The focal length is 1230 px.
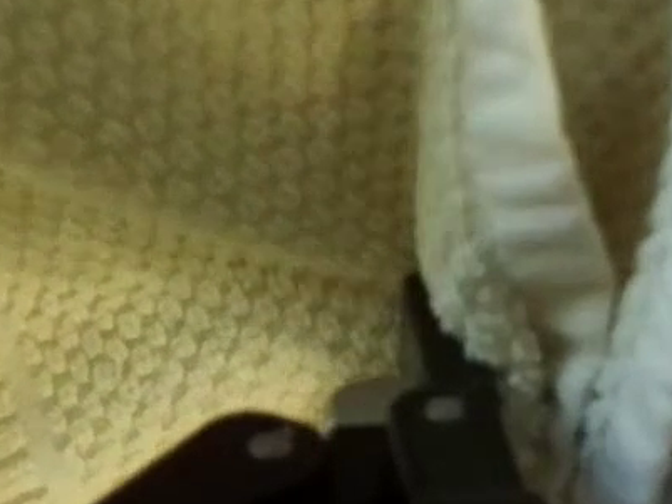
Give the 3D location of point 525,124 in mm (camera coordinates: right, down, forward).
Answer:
(21, -14, 136)

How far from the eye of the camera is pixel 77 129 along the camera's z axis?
161 millimetres

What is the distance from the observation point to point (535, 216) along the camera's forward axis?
13.8cm

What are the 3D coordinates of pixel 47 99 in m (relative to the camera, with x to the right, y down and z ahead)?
(-0.037, -0.020, 0.157)

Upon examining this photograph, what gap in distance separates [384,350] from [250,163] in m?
0.04

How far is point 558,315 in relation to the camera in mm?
141

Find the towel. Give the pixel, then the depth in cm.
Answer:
(84,106), 15.9 cm

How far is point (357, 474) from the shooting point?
0.415ft

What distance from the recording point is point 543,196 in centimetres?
13.8

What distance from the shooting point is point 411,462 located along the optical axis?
0.12 metres

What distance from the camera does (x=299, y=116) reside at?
16.4cm

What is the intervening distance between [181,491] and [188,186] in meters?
0.07

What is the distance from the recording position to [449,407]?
0.13m
